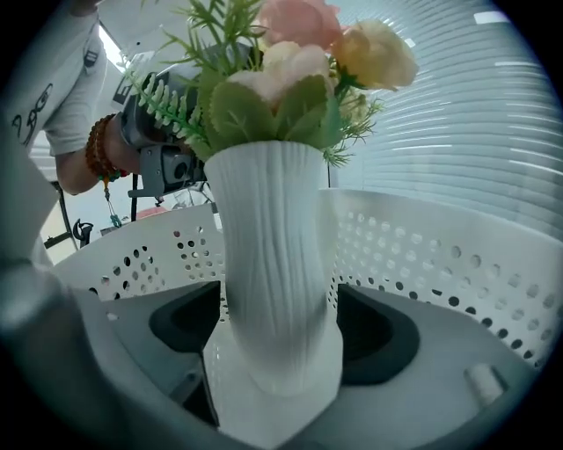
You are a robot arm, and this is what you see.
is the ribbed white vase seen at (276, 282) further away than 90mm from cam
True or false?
False
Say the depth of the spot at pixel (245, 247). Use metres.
That's 0.067m.
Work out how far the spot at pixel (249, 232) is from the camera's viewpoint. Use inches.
Its depth is about 2.6in.
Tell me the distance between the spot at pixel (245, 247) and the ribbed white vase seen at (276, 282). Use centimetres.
Close to 2.4cm.
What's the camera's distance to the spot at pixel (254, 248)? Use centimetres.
Looks like 6.6cm.
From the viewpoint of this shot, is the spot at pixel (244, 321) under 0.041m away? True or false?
False
